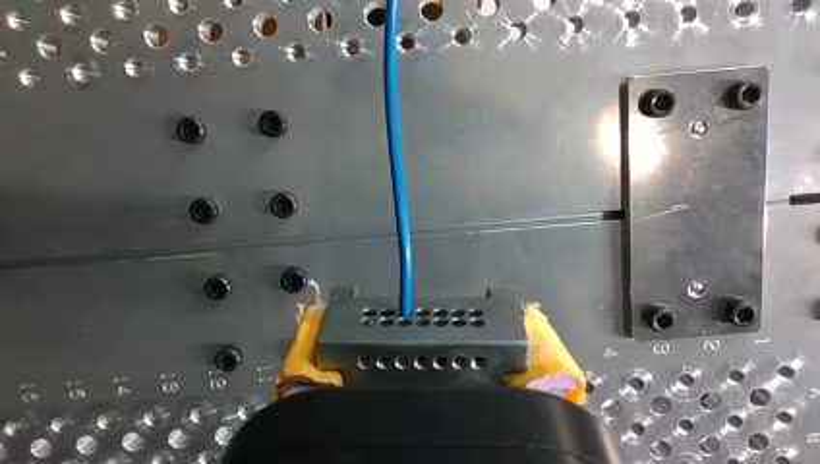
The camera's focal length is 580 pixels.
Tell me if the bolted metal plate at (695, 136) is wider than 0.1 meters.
no
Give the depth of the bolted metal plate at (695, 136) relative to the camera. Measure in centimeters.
21.2 centimeters
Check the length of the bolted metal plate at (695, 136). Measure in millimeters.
99 millimeters
